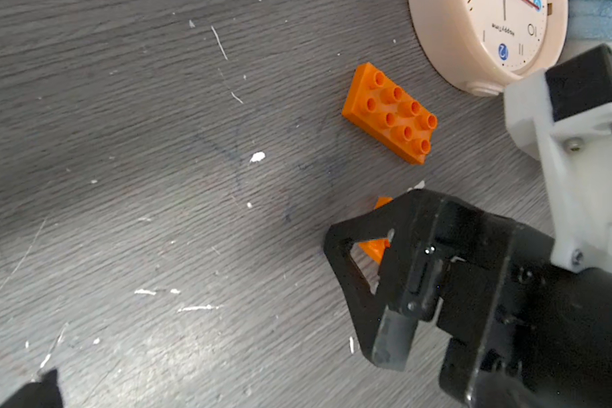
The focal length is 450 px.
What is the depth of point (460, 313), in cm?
16.4
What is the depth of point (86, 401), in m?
0.182
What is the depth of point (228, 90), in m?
0.223
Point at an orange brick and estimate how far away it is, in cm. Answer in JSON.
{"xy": [381, 109], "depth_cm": 26.1}
